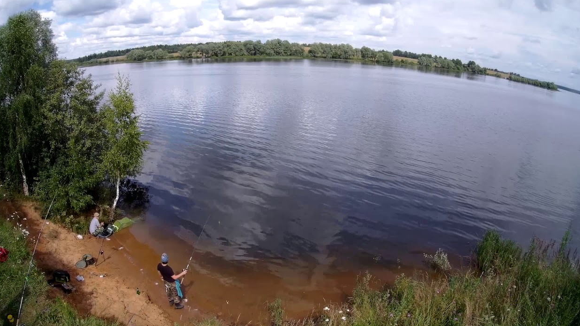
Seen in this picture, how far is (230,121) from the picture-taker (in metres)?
43.0

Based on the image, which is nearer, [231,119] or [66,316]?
[66,316]

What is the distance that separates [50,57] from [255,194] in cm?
1536

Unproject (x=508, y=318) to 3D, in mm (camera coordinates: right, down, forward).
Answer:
(6358, 4540, 9190)

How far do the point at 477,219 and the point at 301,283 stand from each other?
14094mm

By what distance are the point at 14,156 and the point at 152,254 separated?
9.86 m

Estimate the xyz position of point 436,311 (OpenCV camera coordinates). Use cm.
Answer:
(467, 475, 1009)

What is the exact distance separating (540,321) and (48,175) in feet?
78.7

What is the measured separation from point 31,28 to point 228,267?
16863mm

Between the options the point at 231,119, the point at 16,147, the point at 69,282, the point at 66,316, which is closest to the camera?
the point at 66,316

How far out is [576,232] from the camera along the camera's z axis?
21.2m

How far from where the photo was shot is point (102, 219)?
1952 cm

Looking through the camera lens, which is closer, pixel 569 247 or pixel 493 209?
pixel 569 247

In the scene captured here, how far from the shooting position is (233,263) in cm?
1660

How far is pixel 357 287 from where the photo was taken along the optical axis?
14.4 metres

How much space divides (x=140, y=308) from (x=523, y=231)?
22869 mm

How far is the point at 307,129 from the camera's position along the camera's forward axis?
39800 millimetres

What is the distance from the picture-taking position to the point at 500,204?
24122 mm

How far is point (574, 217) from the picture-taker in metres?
23.0

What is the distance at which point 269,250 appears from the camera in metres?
17.8

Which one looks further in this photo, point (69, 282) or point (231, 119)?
point (231, 119)

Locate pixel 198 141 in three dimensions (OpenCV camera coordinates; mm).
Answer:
(-10027, -2352, 34925)

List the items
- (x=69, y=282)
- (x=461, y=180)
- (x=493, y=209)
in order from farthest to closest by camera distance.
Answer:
(x=461, y=180) > (x=493, y=209) > (x=69, y=282)
